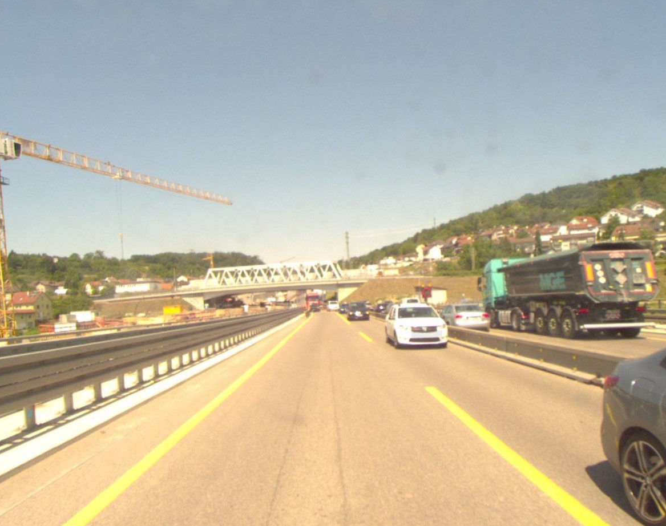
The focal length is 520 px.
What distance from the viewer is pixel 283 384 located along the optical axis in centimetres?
1091

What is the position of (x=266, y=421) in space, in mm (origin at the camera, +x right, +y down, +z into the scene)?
(-975, 2341, 7454)

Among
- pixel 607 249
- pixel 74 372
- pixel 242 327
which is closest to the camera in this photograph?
pixel 74 372

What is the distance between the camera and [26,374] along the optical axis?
609cm

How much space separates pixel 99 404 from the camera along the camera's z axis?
341 inches

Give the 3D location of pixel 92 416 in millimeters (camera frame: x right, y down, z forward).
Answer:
(-3773, 2414, 7896)

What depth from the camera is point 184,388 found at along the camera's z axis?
10.7m

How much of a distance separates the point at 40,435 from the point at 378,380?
6543 millimetres

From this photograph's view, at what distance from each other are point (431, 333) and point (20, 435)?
13.6 meters

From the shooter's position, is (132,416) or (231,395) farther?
(231,395)

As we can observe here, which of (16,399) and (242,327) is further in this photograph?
(242,327)

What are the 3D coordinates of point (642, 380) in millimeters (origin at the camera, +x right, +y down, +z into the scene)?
(2192, 839, 3635)

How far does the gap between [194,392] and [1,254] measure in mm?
70831

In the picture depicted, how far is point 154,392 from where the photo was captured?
997cm

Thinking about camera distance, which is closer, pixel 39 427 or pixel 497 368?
pixel 39 427

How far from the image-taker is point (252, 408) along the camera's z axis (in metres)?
8.43

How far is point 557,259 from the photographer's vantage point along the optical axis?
1940cm

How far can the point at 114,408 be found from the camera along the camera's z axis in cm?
849

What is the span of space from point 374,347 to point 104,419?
40.8 ft

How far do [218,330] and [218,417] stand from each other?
960 centimetres

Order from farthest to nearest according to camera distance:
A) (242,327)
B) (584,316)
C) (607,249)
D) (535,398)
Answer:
(242,327)
(607,249)
(584,316)
(535,398)

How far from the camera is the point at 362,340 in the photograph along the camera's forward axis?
904 inches

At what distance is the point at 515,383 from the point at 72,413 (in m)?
8.02
